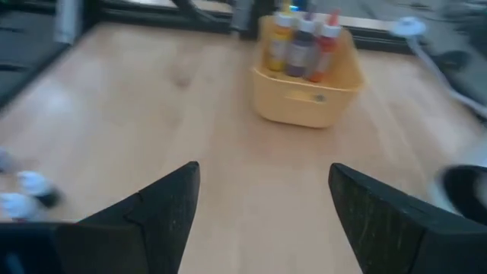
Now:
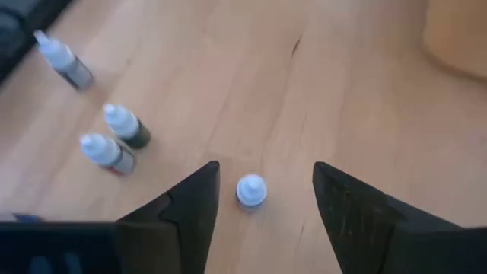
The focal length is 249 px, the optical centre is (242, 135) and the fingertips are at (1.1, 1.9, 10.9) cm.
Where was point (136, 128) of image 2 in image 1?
[50, 188]
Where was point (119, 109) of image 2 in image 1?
[36, 174]
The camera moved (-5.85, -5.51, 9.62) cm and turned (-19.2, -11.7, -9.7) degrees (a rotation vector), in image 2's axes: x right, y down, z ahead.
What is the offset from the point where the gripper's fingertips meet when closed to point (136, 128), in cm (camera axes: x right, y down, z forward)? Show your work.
In image 1: (50, 188)
Lens distortion: small
Without the rotation = (50, 188) rotated by (19.2, 11.7, 9.7) degrees = (121, 77)
Disparity in y = 77 - 128 = -51 px
Pixels from centre = 77 - 135 = -58 px
Depth = (focal length * move down - pixels from centre * move ahead) / disparity = (249 * (-5.51) - (-58) * 9.62) / (-51) = (-1371.99 - (-557.96)) / (-51) = -814.03 / (-51) = 16.0 cm
Right of the camera = (x - centre x) * depth / focal length = (136 - 242) * 16.0 / 249 = -6.8 cm
Down from the camera = (y - centre y) * depth / focal length = (128 - 135) * 16.0 / 249 = -0.4 cm
From the fingertips = (right, down, depth) - fingertips = (-6.8, -0.4, 16.0) - (1.1, 1.9, 10.9) = (-7.9, -2.3, 5.1) cm
Between the fingers? no
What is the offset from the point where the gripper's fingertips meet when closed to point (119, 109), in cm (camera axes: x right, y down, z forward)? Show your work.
In image 1: (36, 174)
Lens distortion: small
Without the rotation = (36, 174) rotated by (19.2, 11.7, 9.7) degrees = (110, 62)
Disparity in y = 62 - 109 = -47 px
Pixels from centre = 62 - 135 = -73 px
Depth = (focal length * move down - pixels from centre * move ahead) / disparity = (249 * (-5.51) - (-73) * 9.62) / (-47) = (-1371.99 - (-702.26)) / (-47) = -669.73 / (-47) = 14.2 cm
Right of the camera = (x - centre x) * depth / focal length = (119 - 242) * 14.2 / 249 = -7.0 cm
Down from the camera = (y - centre y) * depth / focal length = (109 - 135) * 14.2 / 249 = -1.5 cm
From the fingertips = (right, down, depth) - fingertips = (-7.0, -1.5, 14.2) - (1.1, 1.9, 10.9) = (-8.1, -3.4, 3.3) cm
Between the fingers? no
